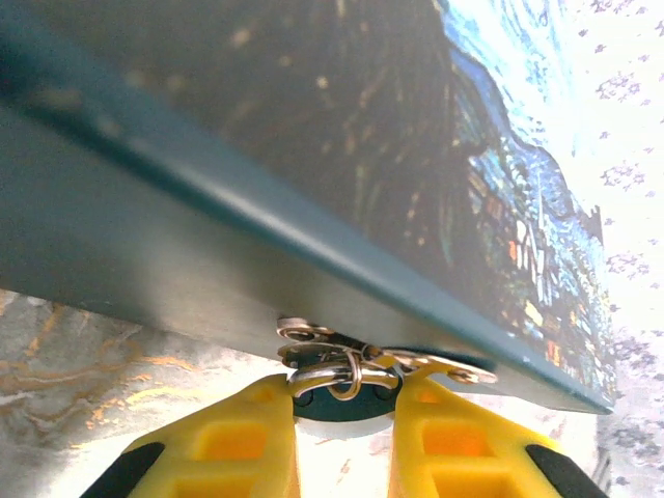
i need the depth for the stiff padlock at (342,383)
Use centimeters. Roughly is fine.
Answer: 8 cm.
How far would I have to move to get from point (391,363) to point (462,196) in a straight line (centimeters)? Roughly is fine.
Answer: 3 cm.
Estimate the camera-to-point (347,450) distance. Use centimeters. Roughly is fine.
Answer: 16 cm.
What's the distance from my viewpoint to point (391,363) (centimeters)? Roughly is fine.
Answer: 8 cm.
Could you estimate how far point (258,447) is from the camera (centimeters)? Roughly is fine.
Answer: 7 cm.
